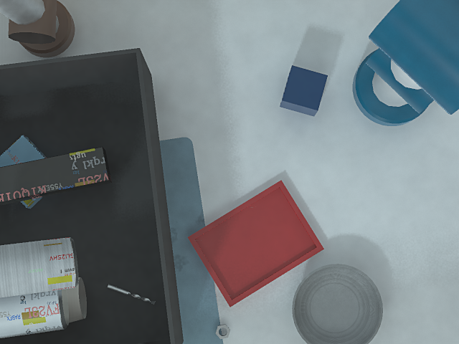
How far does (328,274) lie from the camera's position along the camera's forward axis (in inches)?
47.65

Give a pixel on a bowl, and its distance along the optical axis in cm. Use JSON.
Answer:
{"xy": [337, 306], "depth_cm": 121.6}

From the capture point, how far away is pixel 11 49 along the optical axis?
1254mm

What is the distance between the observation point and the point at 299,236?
1.23 m

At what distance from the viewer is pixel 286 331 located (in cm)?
121.7

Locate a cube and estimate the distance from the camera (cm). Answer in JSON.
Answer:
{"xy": [303, 91], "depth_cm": 119.4}

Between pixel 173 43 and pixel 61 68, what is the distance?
0.683 ft

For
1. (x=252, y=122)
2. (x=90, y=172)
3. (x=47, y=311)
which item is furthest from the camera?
(x=252, y=122)

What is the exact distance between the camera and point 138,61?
1078 millimetres

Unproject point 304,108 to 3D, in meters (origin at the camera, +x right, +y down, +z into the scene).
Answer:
(0.109, -0.092, 1.205)

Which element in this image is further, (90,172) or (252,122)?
(252,122)

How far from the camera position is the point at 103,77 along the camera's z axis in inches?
47.15

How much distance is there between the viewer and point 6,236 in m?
1.22

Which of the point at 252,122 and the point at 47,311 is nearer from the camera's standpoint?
the point at 47,311

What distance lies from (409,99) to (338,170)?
20.6cm

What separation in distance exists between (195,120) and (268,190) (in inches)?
6.03

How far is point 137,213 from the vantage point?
1.23 m

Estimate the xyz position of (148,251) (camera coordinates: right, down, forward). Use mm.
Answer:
(-119, 118, 1222)

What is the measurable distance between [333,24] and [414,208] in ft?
1.00
